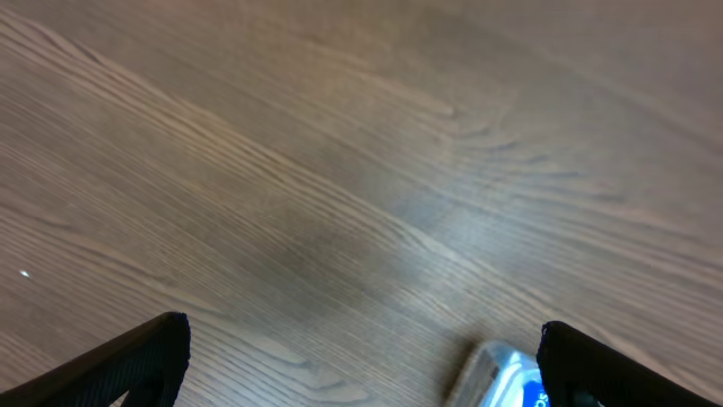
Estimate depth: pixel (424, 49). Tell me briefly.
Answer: The range from the camera to pixel (424, 49) is 36.1 centimetres.
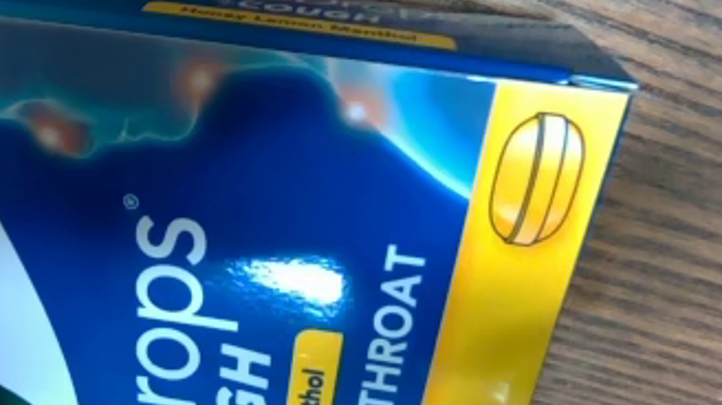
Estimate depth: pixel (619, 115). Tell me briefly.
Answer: The range from the camera to pixel (619, 115) is 7.1 centimetres.
